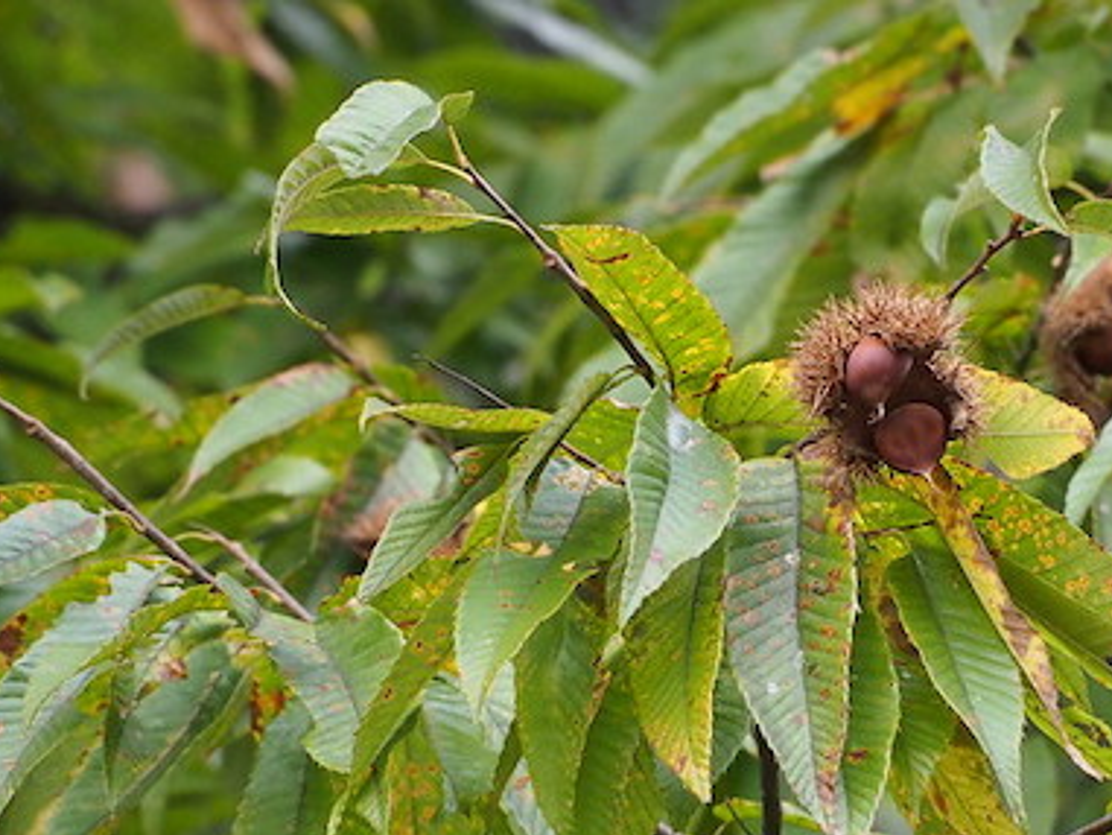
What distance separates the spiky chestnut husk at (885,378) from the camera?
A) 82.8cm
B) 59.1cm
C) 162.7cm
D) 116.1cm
D) 116.1cm
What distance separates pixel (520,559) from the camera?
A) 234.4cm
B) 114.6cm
B) 114.6cm
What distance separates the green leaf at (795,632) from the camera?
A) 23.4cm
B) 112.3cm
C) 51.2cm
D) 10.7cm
B) 112.3cm
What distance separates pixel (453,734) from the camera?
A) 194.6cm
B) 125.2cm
B) 125.2cm
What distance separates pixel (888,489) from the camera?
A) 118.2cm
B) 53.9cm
A) 118.2cm
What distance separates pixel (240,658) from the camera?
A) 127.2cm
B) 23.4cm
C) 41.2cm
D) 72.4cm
A) 127.2cm
